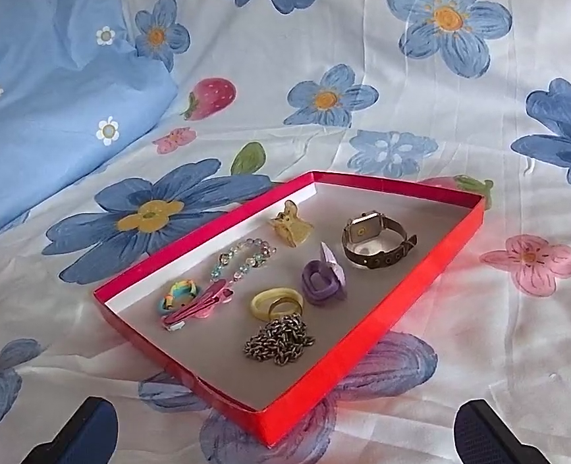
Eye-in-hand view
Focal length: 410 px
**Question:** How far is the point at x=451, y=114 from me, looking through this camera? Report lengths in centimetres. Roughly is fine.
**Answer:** Around 53cm.

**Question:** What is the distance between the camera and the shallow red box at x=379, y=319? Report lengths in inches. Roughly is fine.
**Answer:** The shallow red box at x=379, y=319 sits about 9in away.

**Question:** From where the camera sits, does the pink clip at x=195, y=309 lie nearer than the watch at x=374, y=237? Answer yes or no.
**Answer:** yes

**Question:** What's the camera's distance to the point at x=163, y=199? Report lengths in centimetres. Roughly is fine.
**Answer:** 51cm or so.

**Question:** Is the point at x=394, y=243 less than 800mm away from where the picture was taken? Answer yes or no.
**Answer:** yes

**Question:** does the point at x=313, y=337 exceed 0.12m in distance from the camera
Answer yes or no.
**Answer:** yes

